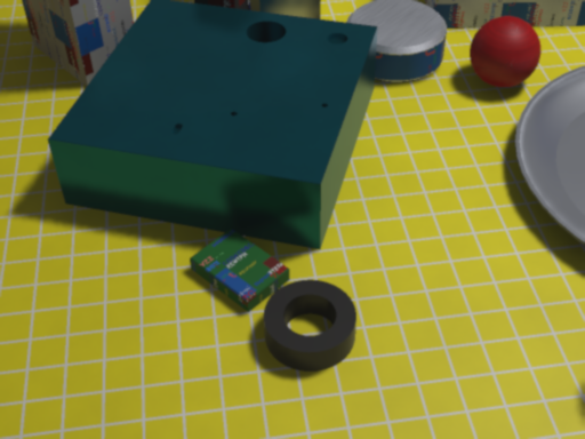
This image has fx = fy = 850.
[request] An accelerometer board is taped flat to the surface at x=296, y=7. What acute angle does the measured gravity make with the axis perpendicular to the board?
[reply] 90°.
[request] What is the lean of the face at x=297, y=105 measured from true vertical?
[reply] 90°.
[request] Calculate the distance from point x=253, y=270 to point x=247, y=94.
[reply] 13.4 centimeters.
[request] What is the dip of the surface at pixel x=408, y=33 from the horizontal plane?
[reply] 0°.
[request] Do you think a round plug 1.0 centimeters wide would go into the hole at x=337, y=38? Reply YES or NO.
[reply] YES.
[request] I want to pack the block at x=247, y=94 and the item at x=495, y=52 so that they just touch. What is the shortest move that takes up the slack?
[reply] 7.8 centimeters.
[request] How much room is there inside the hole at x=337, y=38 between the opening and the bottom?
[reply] 0.4 centimeters.
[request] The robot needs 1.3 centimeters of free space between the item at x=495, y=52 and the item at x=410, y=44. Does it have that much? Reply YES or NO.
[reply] YES.
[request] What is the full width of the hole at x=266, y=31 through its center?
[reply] 3.1 centimeters.
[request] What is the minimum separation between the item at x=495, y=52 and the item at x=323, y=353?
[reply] 25.5 centimeters.
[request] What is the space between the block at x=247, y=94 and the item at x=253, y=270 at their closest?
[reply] 0.5 centimeters.
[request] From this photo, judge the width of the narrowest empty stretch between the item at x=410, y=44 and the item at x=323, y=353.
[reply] 24.2 centimeters.
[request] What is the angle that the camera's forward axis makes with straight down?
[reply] 46°.
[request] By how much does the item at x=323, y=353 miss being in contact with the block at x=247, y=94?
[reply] 4.4 centimeters.
